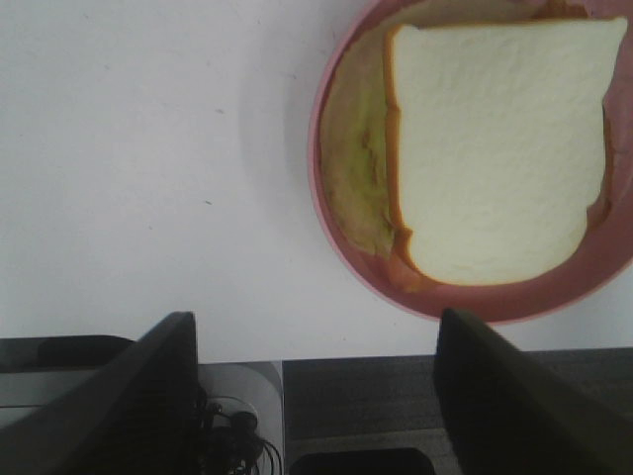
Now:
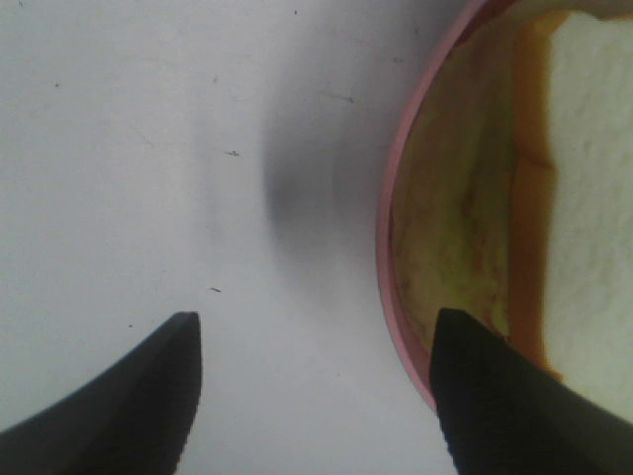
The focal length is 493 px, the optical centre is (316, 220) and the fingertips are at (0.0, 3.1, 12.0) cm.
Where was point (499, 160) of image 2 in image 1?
[380, 112]
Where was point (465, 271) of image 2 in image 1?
[367, 184]
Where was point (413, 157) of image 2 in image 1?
[331, 110]
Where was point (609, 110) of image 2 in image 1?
[427, 78]
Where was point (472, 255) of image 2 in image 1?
[371, 173]
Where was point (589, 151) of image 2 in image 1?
[418, 100]
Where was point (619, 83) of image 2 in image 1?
[431, 63]
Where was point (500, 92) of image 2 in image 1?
[378, 71]
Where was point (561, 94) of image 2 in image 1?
[400, 69]
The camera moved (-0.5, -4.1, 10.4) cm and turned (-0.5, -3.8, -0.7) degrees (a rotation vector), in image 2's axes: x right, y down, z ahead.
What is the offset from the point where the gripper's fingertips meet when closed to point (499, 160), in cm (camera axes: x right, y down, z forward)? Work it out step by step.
In image 1: (380, 112)
Lens distortion: small
Without the rotation = (380, 112) rotated by (0.5, 3.8, 0.7) degrees = (415, 107)
Shift in x = 415 − 499 = -84 px
Pixels from centre = 415 − 316 = 99 px
Depth = (focal length × move right − pixels from centre × move ahead) ÷ shift = (493 × (-0.5) − 99 × 10.4) ÷ (-84) = (-246.5 − 1029.6) ÷ (-84) = -1276.1 ÷ (-84) = 15.2 cm
Right of the camera = (x − centre x) × depth ÷ focal length = (499 − 316) × 15.2 ÷ 493 = 5.6 cm
Down from the camera = (y − centre y) × depth ÷ focal length = (160 − 220) × 15.2 ÷ 493 = -1.8 cm
Offset = (right, down, depth) − fingertips = (5.6, -1.8, 15.2) − (0.0, 3.1, 12.0) = (5.6, -4.9, 3.2) cm
Between the fingers? no
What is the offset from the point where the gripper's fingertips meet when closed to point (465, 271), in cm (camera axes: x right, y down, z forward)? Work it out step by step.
In image 1: (367, 184)
Lens distortion: small
Without the rotation = (367, 184) rotated by (0.5, 3.8, 0.7) degrees = (401, 180)
Shift in y = 180 − 271 = -91 px
Pixels from centre = 180 − 220 = -40 px
Depth = (focal length × move down − pixels from centre × move ahead) ÷ shift = (493 × (-4.1) − (-40) × 10.4) ÷ (-91) = (-2021.3 − (-416)) ÷ (-91) = -1605.3 ÷ (-91) = 17.6 cm
Right of the camera = (x − centre x) × depth ÷ focal length = (465 − 316) × 17.6 ÷ 493 = 5.3 cm
Down from the camera = (y − centre y) × depth ÷ focal length = (271 − 220) × 17.6 ÷ 493 = 1.8 cm
Offset = (right, down, depth) − fingertips = (5.3, 1.8, 17.6) − (0.0, 3.1, 12.0) = (5.3, -1.3, 5.6) cm
Between the fingers? no
